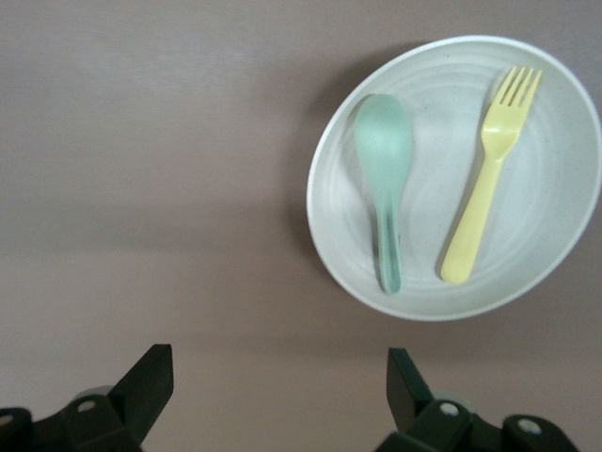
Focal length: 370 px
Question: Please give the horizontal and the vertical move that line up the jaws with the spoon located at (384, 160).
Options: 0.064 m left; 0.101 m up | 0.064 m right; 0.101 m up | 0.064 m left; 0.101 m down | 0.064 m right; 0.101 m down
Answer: 0.064 m right; 0.101 m up

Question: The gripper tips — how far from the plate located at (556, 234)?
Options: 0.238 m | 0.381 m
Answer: 0.238 m

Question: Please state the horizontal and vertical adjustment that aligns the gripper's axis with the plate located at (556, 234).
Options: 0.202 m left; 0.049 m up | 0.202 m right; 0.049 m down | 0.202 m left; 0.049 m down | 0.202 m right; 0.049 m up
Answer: 0.202 m right; 0.049 m up

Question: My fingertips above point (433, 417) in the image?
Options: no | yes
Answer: yes

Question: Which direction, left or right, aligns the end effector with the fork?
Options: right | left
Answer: right

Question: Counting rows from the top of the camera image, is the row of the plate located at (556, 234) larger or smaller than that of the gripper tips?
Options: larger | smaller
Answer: smaller

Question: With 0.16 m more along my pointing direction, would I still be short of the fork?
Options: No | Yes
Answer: No

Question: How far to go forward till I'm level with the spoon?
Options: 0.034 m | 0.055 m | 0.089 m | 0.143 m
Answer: 0.089 m

